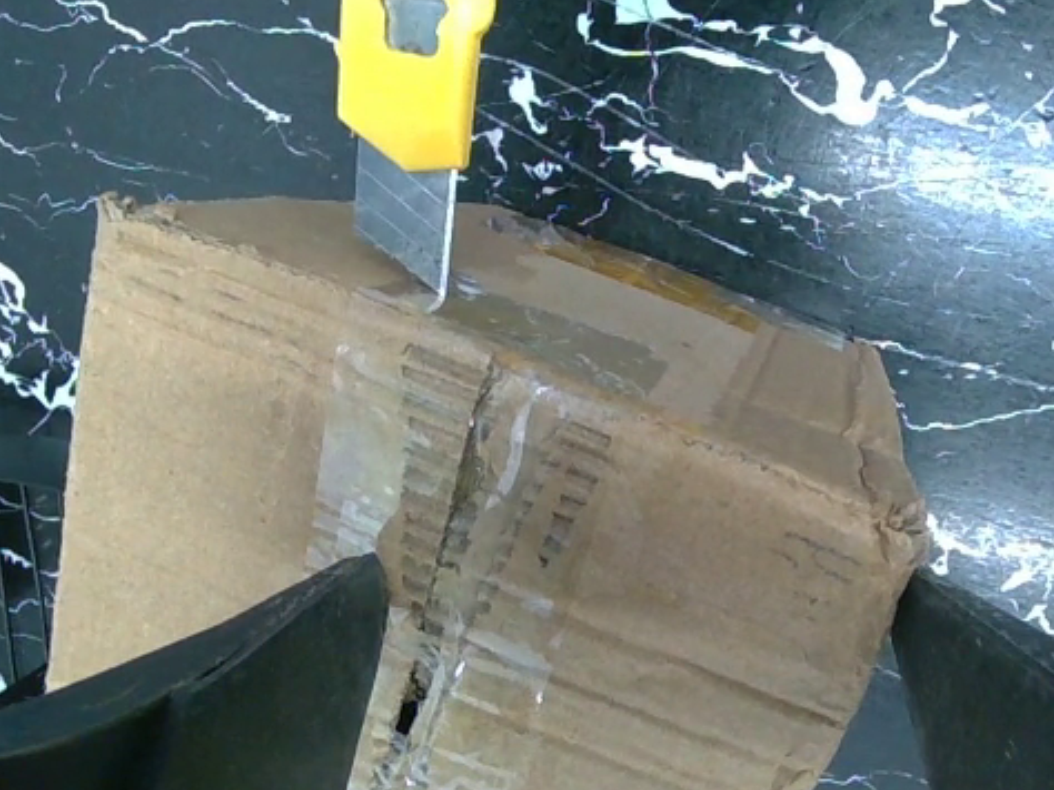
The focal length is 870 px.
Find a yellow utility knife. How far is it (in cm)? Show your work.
Location: (412, 61)
Edge pixels: (336, 108), (472, 117)
Apparent size = √((472 - 336)² + (117 - 108)²) = 136 px
True size ≈ 2.3 cm
Depth = focal length · true size / apparent size = 870 · 2.3 / 136 = 14.7 cm
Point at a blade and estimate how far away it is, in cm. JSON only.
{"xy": [410, 237], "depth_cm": 15.1}
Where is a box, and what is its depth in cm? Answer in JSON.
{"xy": [605, 595], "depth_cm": 13.7}
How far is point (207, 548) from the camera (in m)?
0.146
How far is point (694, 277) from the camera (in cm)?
29.6
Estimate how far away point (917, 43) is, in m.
0.272
